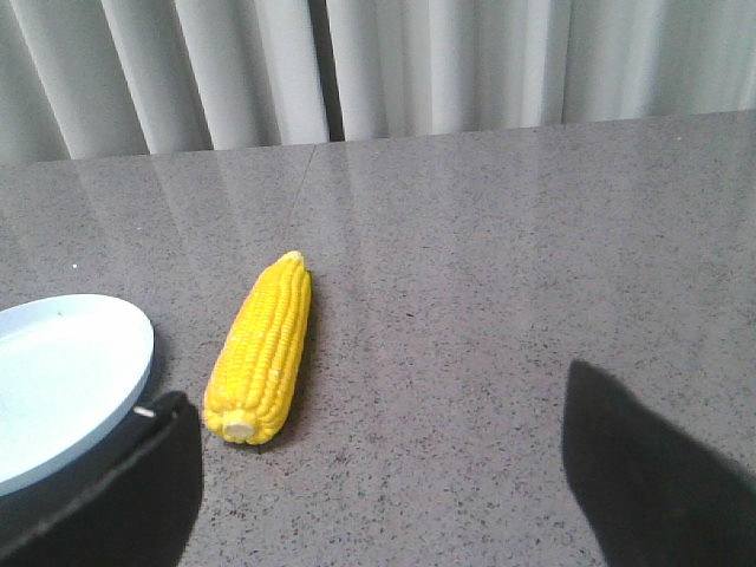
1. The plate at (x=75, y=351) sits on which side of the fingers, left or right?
left
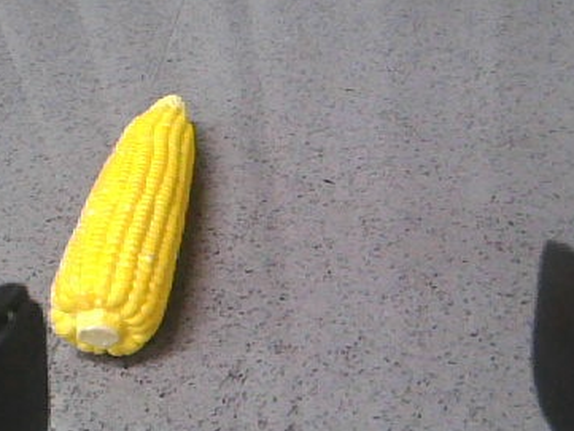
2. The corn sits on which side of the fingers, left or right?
left
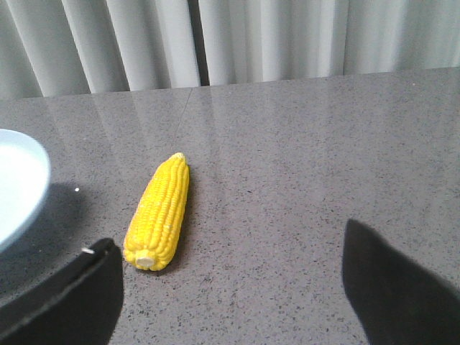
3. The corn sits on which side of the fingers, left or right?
left
